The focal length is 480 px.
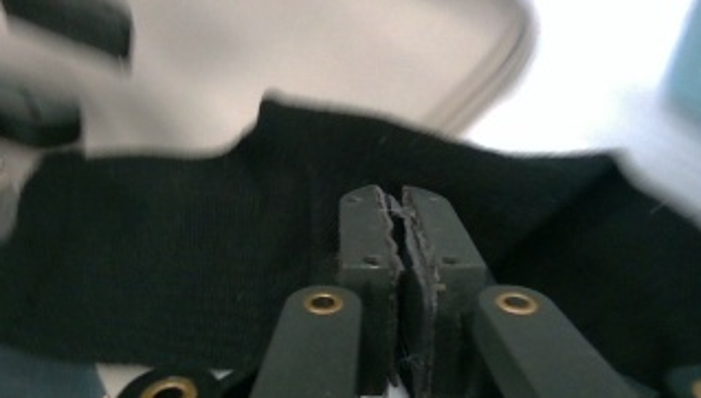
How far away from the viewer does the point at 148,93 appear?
0.633 feet

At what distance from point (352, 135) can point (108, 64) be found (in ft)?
0.439

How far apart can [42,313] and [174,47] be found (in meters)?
0.118

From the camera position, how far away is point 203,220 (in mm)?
149

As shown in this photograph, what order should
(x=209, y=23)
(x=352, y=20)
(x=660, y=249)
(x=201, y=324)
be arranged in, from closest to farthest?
1. (x=660, y=249)
2. (x=201, y=324)
3. (x=352, y=20)
4. (x=209, y=23)

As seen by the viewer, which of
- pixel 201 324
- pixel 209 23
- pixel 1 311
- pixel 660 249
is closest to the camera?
pixel 660 249

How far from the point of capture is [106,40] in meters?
0.152

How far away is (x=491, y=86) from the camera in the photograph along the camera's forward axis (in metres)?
0.152

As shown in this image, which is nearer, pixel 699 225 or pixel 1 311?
pixel 699 225

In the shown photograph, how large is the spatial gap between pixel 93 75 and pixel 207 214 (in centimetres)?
10.7

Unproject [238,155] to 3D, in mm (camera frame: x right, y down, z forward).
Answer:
(-38, -15, 162)

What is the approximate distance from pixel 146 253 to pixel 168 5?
0.431 ft

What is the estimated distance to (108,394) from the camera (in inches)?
4.84

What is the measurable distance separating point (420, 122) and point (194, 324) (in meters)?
0.090

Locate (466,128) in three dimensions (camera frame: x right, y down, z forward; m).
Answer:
(0.036, -0.022, 0.148)

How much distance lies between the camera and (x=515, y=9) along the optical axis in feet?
0.538

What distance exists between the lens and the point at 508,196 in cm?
11.5

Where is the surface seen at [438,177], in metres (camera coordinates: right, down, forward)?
(0.023, -0.006, 0.125)

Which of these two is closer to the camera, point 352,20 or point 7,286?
point 7,286

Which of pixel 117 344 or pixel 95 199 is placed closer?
pixel 117 344

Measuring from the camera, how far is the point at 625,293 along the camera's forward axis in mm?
99

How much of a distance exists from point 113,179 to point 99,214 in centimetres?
1.4

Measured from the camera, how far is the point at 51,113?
4.94 inches
